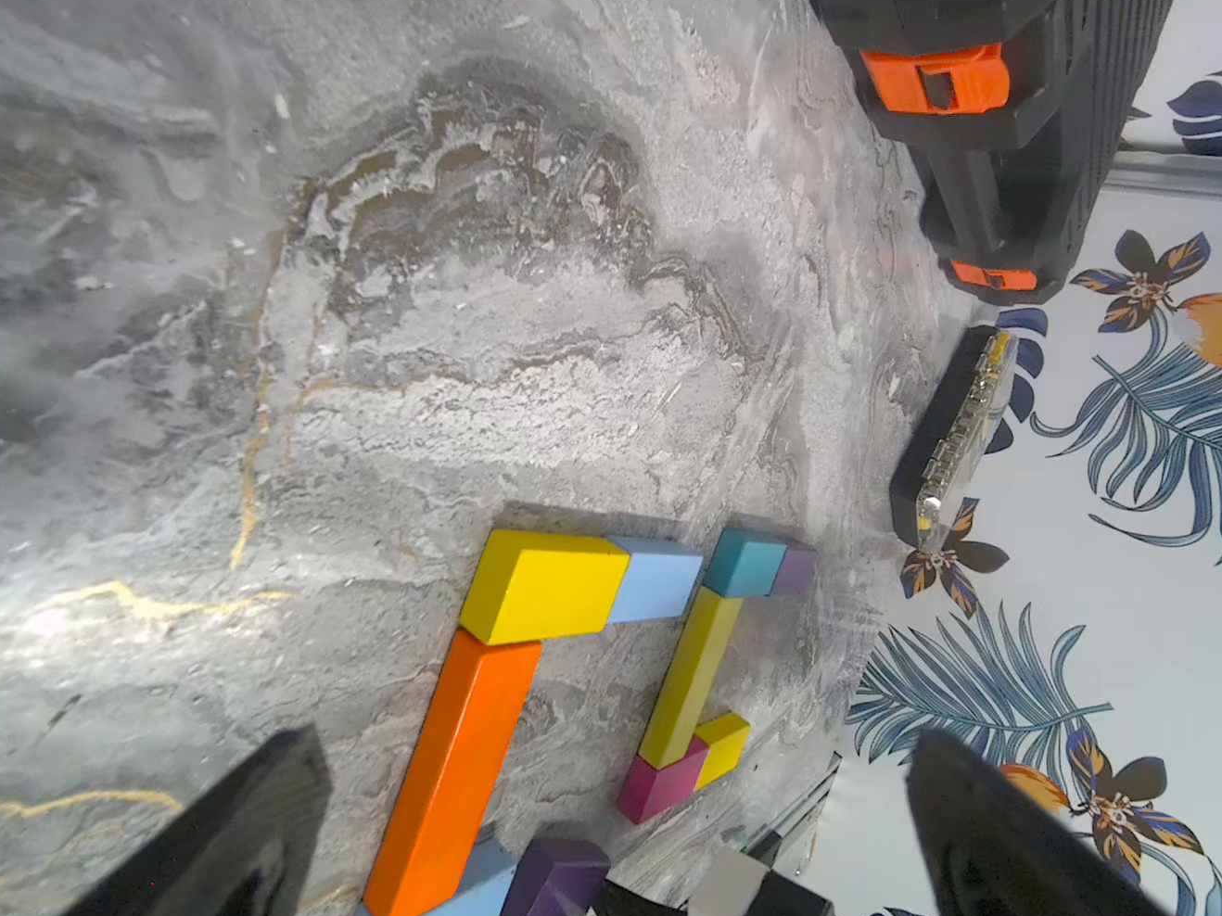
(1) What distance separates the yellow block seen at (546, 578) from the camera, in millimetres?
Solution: 197 millimetres.
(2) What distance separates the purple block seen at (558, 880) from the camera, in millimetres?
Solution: 268 millimetres.
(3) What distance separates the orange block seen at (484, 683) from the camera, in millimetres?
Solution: 192 millimetres.
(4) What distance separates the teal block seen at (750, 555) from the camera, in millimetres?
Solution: 322 millimetres.
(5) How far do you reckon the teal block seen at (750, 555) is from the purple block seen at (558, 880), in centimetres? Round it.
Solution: 16 centimetres.
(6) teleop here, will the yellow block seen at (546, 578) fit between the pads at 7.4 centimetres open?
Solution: Yep.
